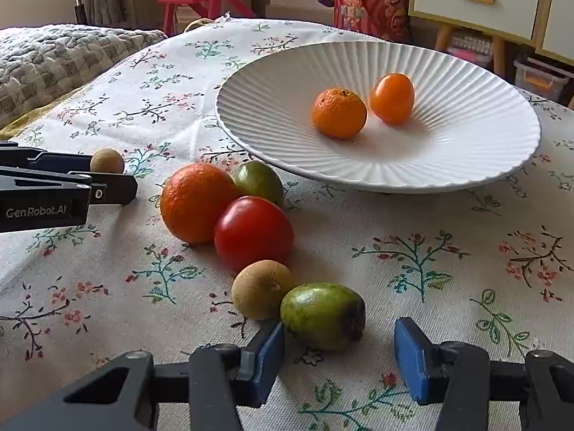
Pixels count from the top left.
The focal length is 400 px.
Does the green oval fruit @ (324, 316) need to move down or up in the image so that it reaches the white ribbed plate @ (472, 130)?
Up
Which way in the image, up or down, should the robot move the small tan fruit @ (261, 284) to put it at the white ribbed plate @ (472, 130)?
Up
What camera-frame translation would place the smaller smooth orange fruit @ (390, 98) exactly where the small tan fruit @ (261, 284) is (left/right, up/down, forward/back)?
Left 6.9 centimetres, down 11.7 centimetres and back 11.2 centimetres
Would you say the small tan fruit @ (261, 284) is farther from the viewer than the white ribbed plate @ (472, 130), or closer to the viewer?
Closer
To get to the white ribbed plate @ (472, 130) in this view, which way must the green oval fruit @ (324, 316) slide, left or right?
Right
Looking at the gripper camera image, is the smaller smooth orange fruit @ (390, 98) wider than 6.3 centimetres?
No
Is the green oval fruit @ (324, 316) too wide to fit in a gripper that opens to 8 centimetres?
No
